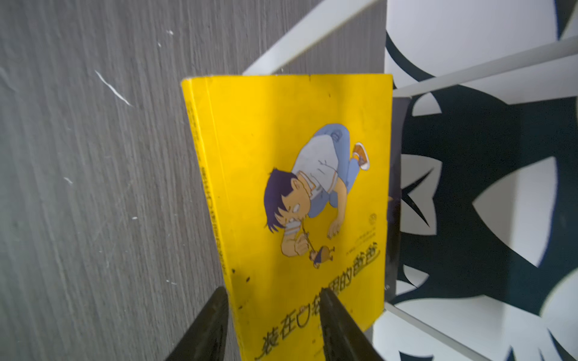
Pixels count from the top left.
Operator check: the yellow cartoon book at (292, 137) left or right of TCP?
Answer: The yellow cartoon book? right.
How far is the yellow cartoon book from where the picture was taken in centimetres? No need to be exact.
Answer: Its depth is about 12 centimetres.
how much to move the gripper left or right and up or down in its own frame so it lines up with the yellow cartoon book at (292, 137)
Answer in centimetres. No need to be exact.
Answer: Move 1 centimetre right and 6 centimetres up.
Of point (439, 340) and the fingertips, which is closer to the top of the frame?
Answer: The fingertips are nearer the top of the frame than point (439, 340).
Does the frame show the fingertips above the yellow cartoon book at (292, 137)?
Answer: No.
